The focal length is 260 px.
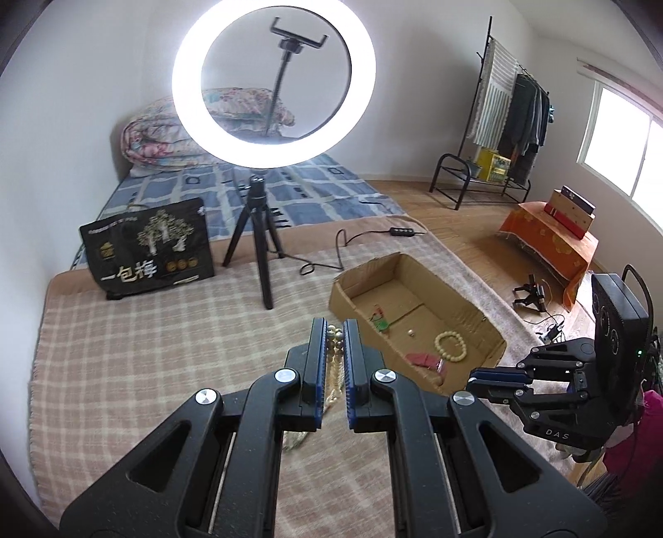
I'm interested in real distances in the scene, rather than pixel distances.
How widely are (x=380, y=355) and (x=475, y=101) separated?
82.12 inches

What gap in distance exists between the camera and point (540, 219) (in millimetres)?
1248

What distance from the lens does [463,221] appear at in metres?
1.639

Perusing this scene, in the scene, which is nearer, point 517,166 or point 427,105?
point 427,105

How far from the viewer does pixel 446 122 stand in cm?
184.2

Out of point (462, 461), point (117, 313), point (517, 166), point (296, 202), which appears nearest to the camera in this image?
point (462, 461)

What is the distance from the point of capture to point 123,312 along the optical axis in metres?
0.313

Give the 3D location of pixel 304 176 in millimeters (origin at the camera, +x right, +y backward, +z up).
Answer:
(-109, -930, 322)

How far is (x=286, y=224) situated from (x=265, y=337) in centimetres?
34.8

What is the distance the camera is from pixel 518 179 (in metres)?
1.960

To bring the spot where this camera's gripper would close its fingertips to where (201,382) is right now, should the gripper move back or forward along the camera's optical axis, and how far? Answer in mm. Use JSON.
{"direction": "forward", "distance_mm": 140}

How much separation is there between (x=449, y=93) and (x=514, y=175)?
103.6 centimetres

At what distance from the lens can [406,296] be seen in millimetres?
452

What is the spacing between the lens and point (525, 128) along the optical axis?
1489 mm

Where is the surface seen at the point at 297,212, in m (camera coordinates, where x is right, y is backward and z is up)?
(-0.098, -0.688, 0.134)

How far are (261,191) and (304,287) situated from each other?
0.594ft

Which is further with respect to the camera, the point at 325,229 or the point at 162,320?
the point at 325,229

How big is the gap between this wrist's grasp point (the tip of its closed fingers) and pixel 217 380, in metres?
0.241

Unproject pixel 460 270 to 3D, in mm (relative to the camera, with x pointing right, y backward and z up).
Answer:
(302, -552, -21)

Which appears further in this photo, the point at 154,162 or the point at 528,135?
the point at 528,135

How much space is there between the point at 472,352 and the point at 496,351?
44mm

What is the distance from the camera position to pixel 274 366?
312 millimetres

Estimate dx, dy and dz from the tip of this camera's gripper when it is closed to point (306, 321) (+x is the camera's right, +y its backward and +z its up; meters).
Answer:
(-0.041, -0.249, -0.058)

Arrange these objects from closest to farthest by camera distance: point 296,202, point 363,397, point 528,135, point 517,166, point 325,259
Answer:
point 363,397 → point 325,259 → point 296,202 → point 528,135 → point 517,166

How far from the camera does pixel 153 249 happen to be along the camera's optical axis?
1.113 ft

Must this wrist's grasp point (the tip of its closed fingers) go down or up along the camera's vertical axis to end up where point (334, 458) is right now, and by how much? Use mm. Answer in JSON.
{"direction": "down", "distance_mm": 189}

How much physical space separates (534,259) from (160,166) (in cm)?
224.5
